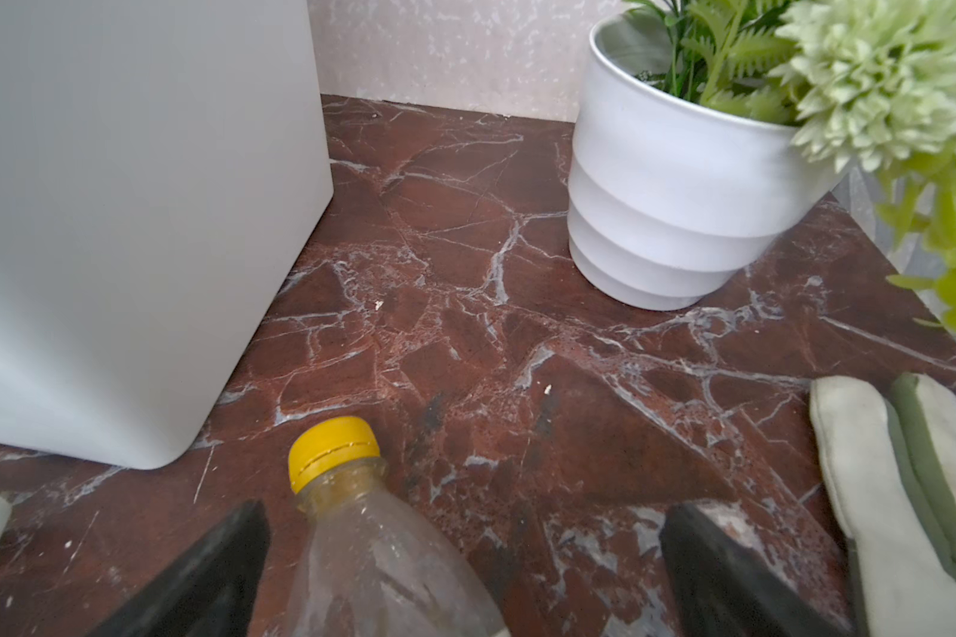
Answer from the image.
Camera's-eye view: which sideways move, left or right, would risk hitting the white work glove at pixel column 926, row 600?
right
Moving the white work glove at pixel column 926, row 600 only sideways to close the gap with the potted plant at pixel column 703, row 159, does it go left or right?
left
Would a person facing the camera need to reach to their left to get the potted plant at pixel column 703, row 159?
yes
